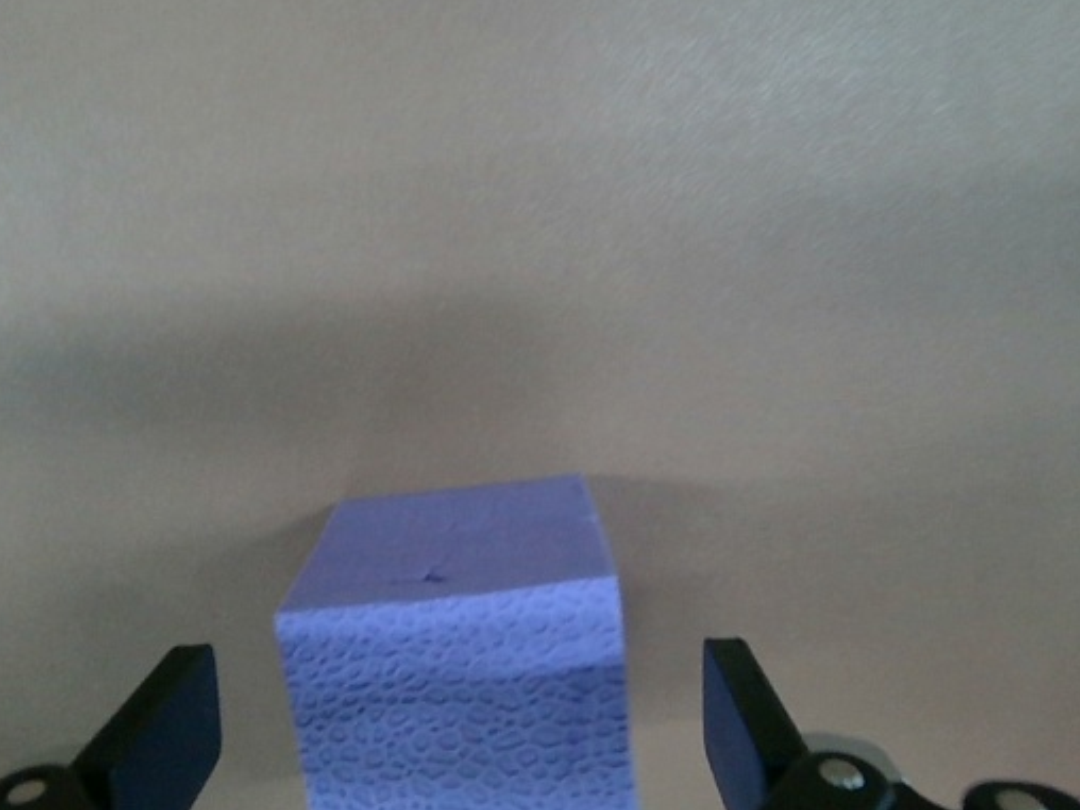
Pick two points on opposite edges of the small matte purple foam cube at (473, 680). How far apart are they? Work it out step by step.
Physical size ≈ 5.8 cm
Endpoints: (291, 698), (624, 667)
Size in the image = √((624 − 291)² + (698 − 667)²) = 334 px
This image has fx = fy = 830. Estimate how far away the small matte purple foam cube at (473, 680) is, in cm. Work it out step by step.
Depth = focal length × physical size ÷ size in the image = 830 × 5.8 ÷ 334 = 14.4 cm
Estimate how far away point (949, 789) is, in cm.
21.4
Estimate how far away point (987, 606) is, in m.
0.206
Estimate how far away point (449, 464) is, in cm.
19.7
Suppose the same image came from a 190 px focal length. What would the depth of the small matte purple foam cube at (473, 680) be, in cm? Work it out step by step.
Depth = focal length × physical size ÷ size in the image = 190 × 5.8 ÷ 334 = 3.3 cm
